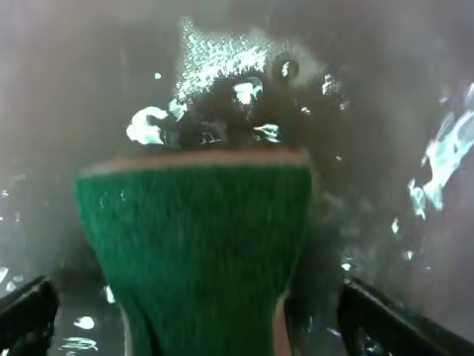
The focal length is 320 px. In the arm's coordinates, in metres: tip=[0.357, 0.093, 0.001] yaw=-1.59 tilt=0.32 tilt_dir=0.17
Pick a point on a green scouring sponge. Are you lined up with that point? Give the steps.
Green scouring sponge: pixel (195, 248)
Going straight down, the gripper lands at: (195, 294)
Gap right in the picture ≈ 0.000 m
Gap up in the picture ≈ 0.016 m
Picture right, in the arm's axes = (cos(yaw), sin(yaw)) = (cos(-1.59), sin(-1.59)) = (-0.019, -1.000)
Picture up, in the arm's axes = (-sin(yaw), cos(yaw)) = (1.000, -0.019)
Move = gap right × picture right + gap up × picture up = 0.000 × (-0.019, -1.000) + 0.016 × (1.000, -0.019) = (0.016, 0.000) m
Target = tip + move = (0.357, 0.093) + (0.016, 0.000) = (0.373, 0.093) m
Length of the move = √(0.016² + 0.000²) = 0.016 m
Lined up (within 0.02 m)? 0.016 < 0.02, so yes
